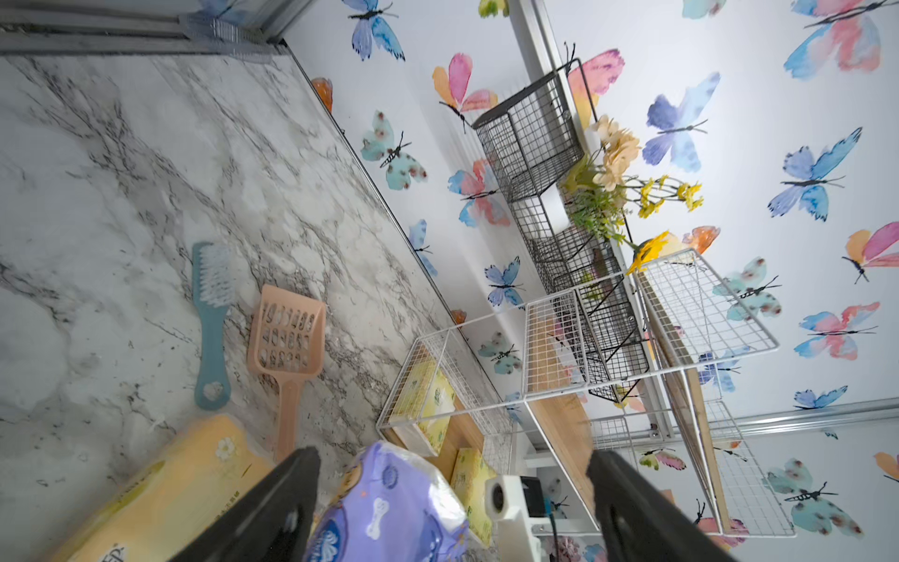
### Dragging both straight at the camera, does the peach pack at x=170, y=491 reach it before the peach scoop at x=286, y=340?
yes

### Panning which way, left or right, would be sensible if you want the peach scoop at x=286, y=340 centred in the shot?
left

### Which of the peach pack at x=170, y=491 or the peach scoop at x=286, y=340 could the wrist camera touch with a shorter straight move?
the peach pack

### From the camera's view, if the gripper moved a little leftward, would the space between it and the peach pack at x=170, y=491 get smaller or larger?
smaller

